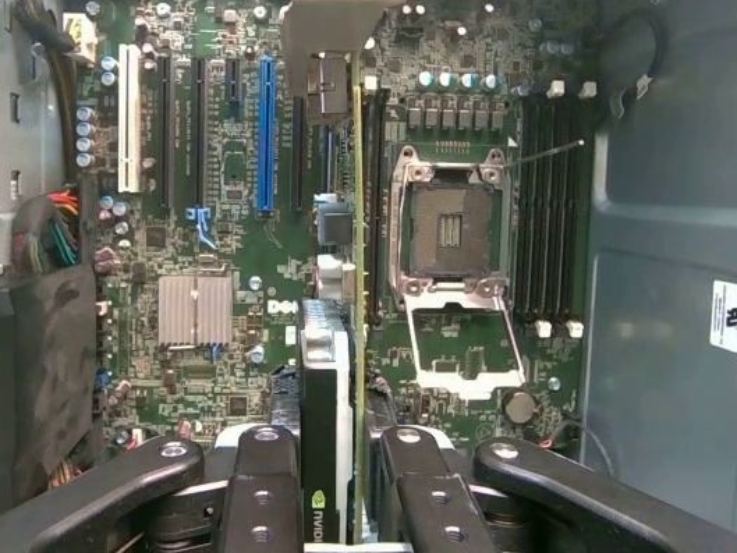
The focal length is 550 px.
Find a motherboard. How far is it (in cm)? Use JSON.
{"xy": [226, 194], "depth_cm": 33.7}
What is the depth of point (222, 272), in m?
0.338
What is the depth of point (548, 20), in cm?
33.9
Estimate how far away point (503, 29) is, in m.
0.339
